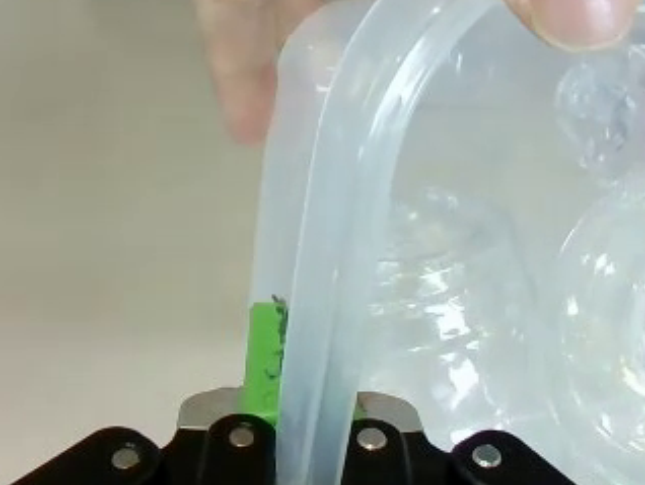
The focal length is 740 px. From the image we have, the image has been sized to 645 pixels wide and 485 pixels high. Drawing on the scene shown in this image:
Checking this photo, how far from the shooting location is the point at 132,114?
32.4 centimetres

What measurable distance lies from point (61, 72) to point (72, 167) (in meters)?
0.04

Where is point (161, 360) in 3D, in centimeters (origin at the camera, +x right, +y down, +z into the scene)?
(-8.5, 6.4, 38.4)

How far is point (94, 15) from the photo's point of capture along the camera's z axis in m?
0.30

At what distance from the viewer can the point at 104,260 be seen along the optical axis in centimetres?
35.0

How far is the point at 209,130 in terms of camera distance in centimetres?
33.9

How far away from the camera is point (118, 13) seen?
30.3 cm

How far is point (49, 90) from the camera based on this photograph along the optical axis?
307 millimetres

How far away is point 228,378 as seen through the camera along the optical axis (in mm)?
401

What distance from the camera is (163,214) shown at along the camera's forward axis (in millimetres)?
350

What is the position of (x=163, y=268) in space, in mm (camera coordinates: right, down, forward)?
(-79, 14, 362)

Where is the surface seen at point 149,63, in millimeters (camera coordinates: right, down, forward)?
(-78, -80, 317)

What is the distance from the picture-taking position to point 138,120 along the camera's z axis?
0.33 m
